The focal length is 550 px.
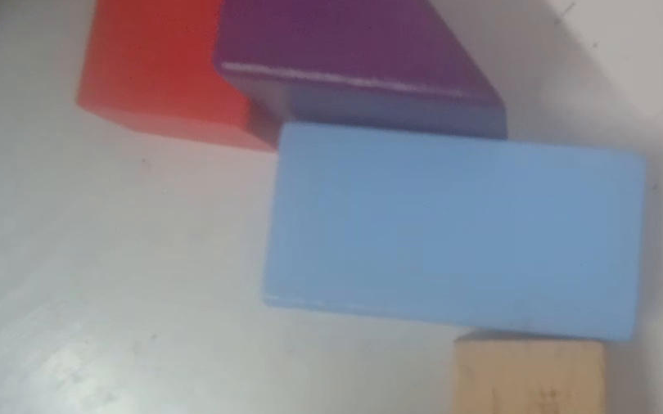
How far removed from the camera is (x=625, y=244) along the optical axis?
0.256 ft

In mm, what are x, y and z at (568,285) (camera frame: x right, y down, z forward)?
(37, 11, 79)

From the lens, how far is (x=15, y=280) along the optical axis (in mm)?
114

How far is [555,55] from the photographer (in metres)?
0.097

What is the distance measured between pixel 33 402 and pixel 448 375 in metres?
0.073

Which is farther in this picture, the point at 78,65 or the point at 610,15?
the point at 78,65

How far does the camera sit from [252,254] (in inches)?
4.13

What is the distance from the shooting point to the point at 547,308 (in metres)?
0.080

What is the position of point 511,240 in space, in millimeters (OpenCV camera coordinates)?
(29, 5, 82)

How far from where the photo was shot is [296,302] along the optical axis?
8.8cm

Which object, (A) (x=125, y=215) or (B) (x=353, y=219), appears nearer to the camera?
(B) (x=353, y=219)

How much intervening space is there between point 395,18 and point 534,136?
0.112ft

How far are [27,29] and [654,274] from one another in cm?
12.4

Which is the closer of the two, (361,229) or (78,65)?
(361,229)

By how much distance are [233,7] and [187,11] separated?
0.013 meters

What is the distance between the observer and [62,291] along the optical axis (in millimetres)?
112

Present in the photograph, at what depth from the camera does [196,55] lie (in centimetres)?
9.4

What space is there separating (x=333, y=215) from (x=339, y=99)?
1.7 centimetres

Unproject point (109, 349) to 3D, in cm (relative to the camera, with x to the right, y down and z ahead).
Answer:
(-3.8, 2.4, 10.9)

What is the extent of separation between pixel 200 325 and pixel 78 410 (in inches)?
0.99

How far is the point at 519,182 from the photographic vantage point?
0.083 metres
